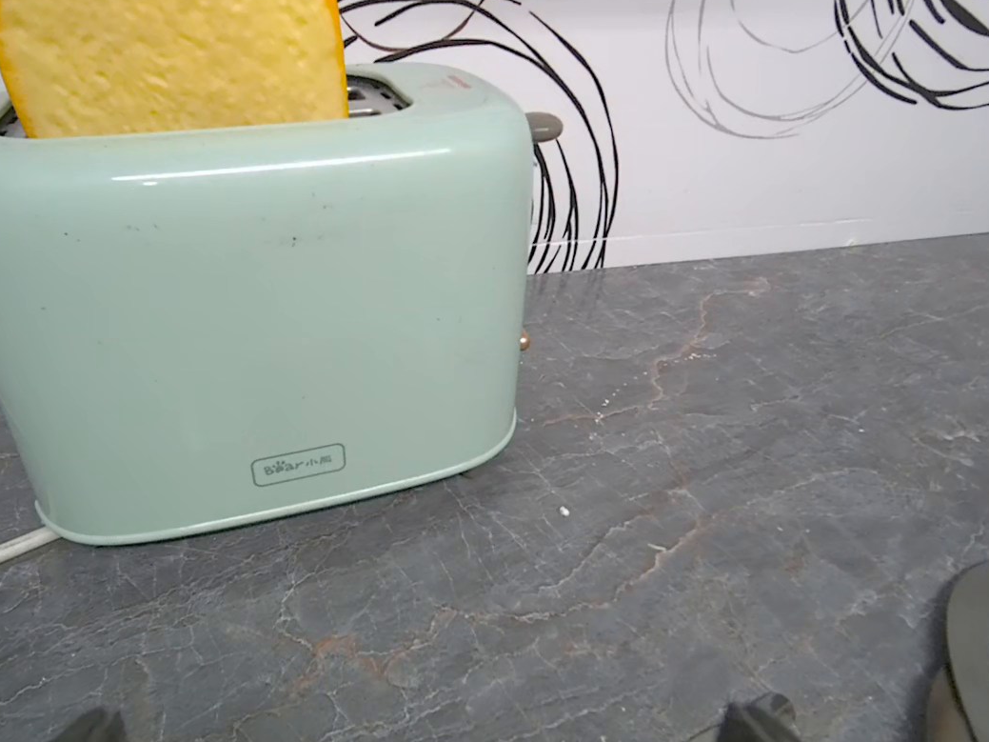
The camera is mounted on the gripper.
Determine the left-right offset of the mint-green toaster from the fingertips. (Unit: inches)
left 2.4 inches

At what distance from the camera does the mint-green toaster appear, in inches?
8.9 inches

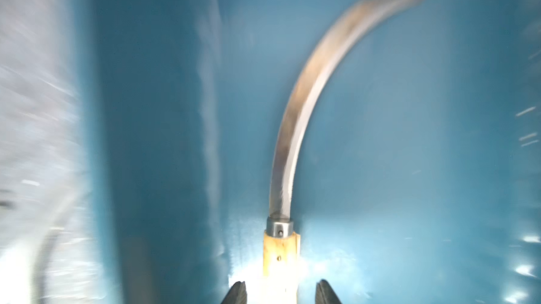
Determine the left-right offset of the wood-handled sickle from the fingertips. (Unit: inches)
right 2.1 inches

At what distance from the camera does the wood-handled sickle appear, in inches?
4.8 inches

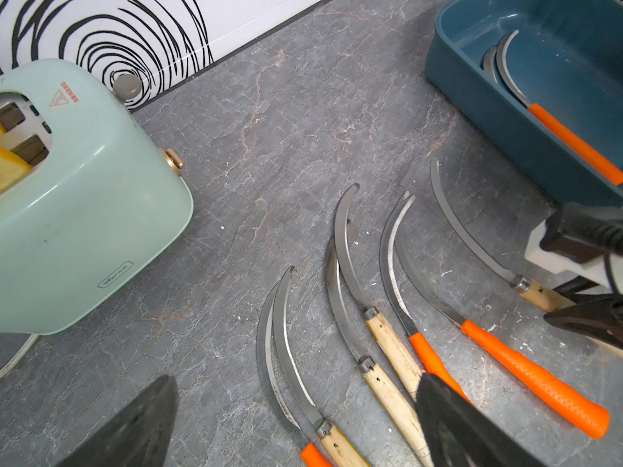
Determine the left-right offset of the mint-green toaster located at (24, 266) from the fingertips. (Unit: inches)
left 8.4 inches

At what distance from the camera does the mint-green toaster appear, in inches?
8.0 inches

